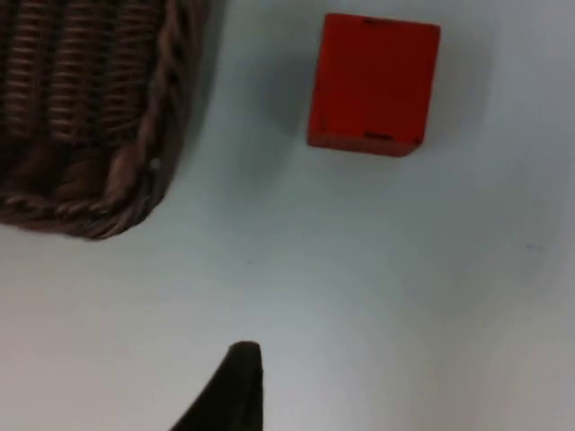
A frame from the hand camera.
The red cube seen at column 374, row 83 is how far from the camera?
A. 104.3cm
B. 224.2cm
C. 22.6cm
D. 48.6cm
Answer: C
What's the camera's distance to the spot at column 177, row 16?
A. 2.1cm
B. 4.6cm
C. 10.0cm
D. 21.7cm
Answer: D
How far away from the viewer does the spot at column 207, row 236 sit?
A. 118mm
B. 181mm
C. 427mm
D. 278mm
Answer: D
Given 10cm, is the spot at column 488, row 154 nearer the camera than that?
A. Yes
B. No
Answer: B
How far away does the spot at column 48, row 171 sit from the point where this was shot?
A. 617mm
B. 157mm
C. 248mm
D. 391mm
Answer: C
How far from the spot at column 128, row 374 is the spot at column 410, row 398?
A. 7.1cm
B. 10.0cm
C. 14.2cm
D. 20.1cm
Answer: C
